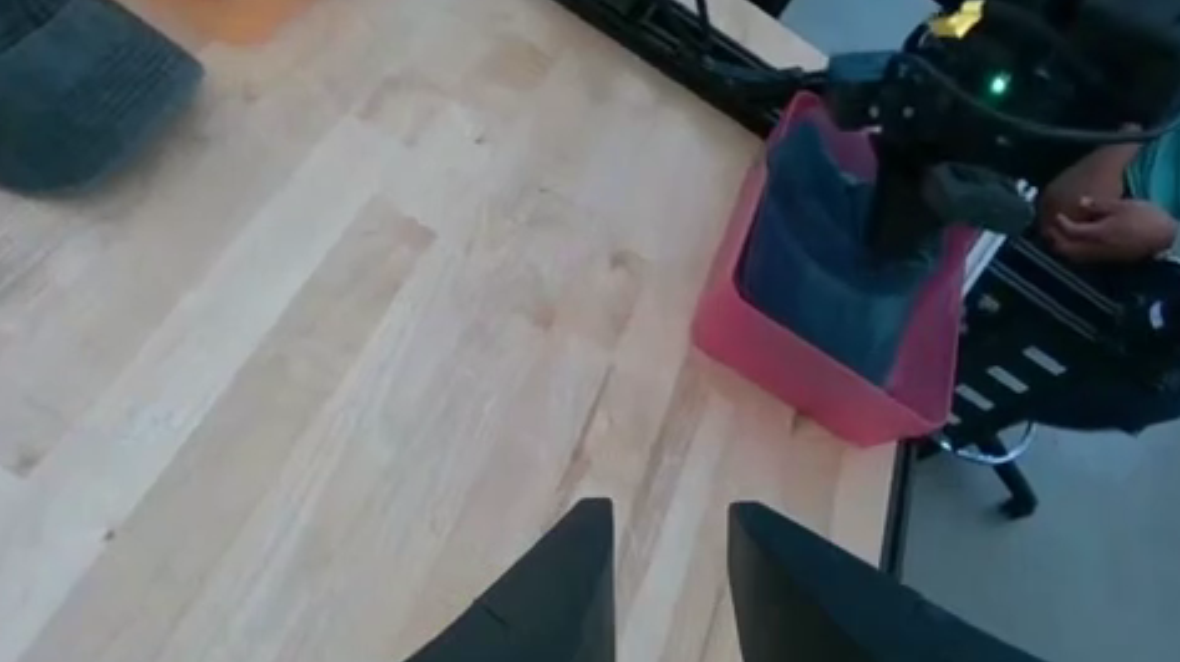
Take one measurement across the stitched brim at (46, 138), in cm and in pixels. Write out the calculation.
Physical size ~ 7.4 cm
Endpoints: (3, 51), (71, 187)
Size in the image = sqrt((71 - 3)**2 + (187 - 51)**2) = 152 px
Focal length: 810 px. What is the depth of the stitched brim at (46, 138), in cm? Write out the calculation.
Distance = focal length * physical size / size in the image = 810 * 7.4 / 152 = 39.4 cm
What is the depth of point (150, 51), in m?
0.455
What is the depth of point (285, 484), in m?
0.418
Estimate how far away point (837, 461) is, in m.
0.586
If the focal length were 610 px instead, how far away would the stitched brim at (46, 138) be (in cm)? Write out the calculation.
Distance = focal length * physical size / size in the image = 610 * 7.4 / 152 = 29.7 cm
